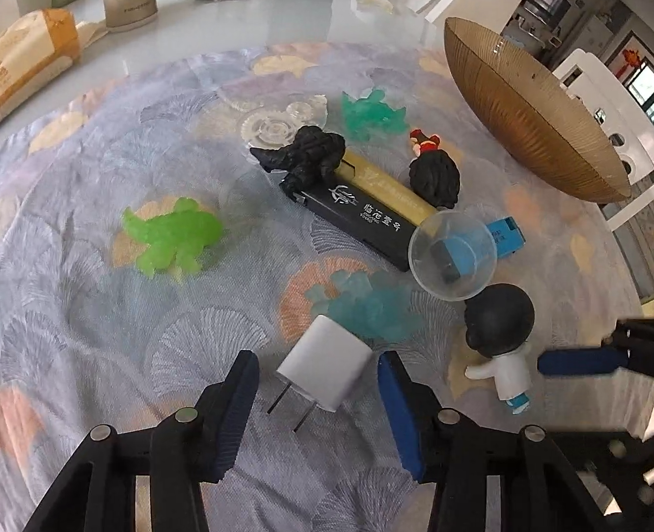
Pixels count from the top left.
Q1. Depth of the spot at 301,499 from the viewer in cm? Leave out the unit.
A1. 10.1

Q2. Find the depth of the spot at 67,268. Use cm. Leave out the unit.
A2. 11.2

Q3. how far away is the spot at 233,218 from the camera in this shot
Use cm. Leave out the unit.
A3. 14.6

Q4. what depth is the spot at 251,290 at
Use cm. Leave out the unit.
A4. 13.4

Q5. What's the z-distance of the spot at 327,403 from the camera in cm? Leave out the unit.
A5. 9.9

Q6. Guess how far the spot at 552,289 is from the lens. Use cm. Leave out the unit.
A6. 18.5

Q7. Find the depth of the spot at 314,447. Use cm. Leave out the unit.
A7. 11.2

Q8. Estimate the true distance between the spot at 301,499 and the spot at 314,447. Use cm. Leave out the unit.
A8. 2.6

